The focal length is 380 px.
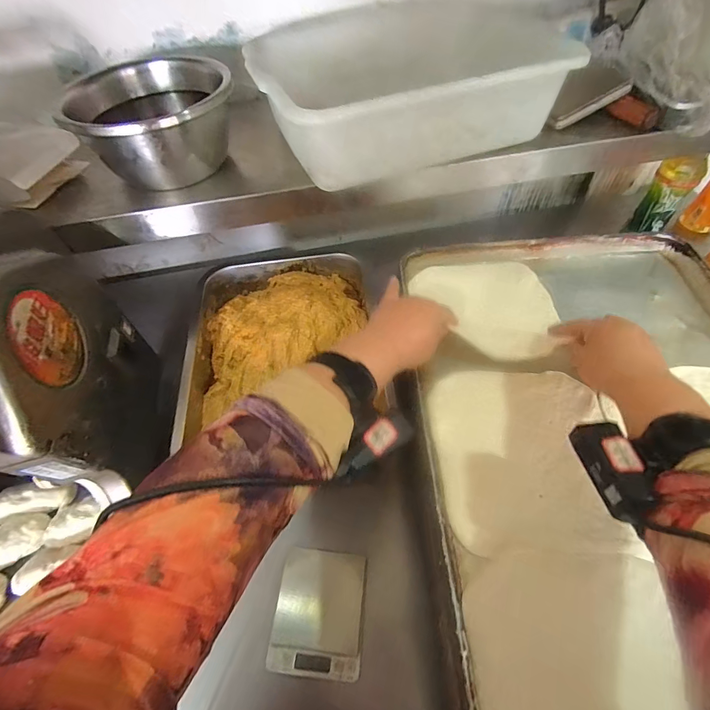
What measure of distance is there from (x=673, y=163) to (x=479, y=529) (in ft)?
2.353

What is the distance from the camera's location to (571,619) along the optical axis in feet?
1.052

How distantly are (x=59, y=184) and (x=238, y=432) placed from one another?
468mm

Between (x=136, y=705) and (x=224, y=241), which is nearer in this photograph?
(x=136, y=705)

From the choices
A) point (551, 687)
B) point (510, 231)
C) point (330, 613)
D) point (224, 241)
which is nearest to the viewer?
point (551, 687)

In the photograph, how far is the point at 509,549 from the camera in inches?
13.52

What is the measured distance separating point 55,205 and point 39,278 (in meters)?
0.178

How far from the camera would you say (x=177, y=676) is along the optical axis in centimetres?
18.2

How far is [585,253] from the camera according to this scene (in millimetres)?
554

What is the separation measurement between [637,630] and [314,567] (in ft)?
1.065

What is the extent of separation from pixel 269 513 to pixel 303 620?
11.41 inches

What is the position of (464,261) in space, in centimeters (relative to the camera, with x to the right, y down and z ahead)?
(16.0, -13.7, 55.8)

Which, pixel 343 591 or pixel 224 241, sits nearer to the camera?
pixel 343 591

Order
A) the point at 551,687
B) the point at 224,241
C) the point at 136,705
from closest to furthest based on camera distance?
the point at 136,705 < the point at 551,687 < the point at 224,241

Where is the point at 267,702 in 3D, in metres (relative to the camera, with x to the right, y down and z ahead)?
(-0.108, 0.427, 0.470)

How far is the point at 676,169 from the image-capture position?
25.88 inches

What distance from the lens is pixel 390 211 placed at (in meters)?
0.879

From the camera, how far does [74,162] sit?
49.9 centimetres

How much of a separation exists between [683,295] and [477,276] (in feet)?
0.861

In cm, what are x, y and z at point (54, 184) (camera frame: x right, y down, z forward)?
(-38.0, -21.5, 48.3)

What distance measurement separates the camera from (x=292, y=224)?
2.796 ft

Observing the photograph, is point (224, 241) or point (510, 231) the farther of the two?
point (510, 231)

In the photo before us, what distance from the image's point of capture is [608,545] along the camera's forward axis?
349 mm
